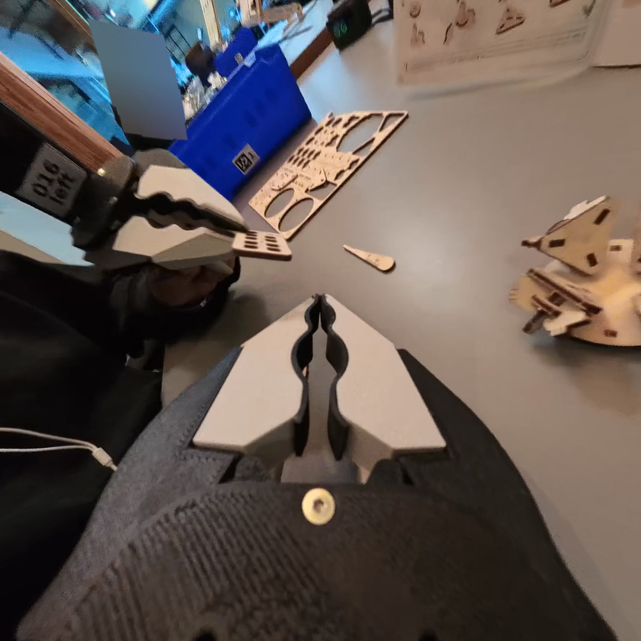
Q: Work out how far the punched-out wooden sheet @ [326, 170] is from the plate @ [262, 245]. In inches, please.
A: 9.8in
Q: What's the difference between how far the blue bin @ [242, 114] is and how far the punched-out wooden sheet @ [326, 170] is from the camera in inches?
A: 3.5in
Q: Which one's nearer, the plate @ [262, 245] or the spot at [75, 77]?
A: The plate @ [262, 245]
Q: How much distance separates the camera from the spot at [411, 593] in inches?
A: 1.6in
